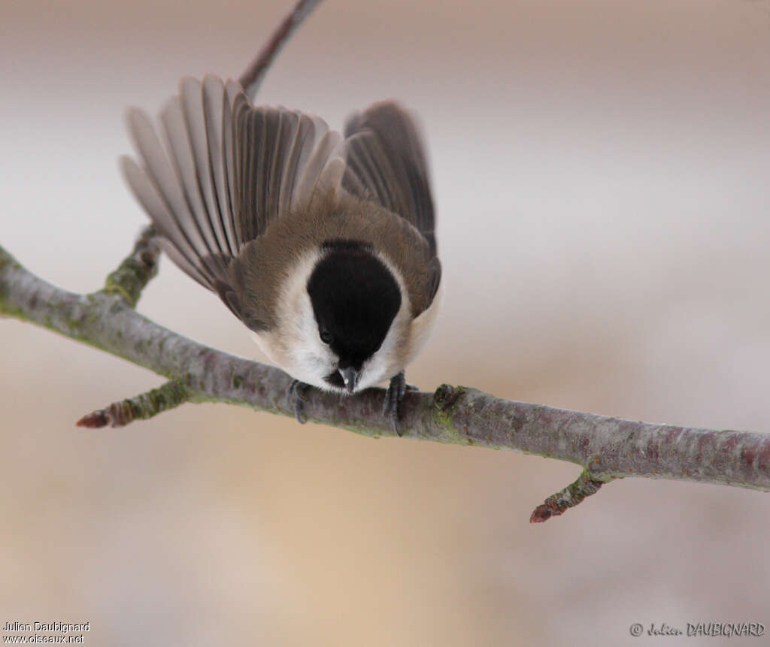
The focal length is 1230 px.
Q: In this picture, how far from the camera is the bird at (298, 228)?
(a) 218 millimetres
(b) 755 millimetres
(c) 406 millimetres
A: a
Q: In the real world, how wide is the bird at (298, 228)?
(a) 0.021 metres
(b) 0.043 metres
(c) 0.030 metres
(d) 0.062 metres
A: d
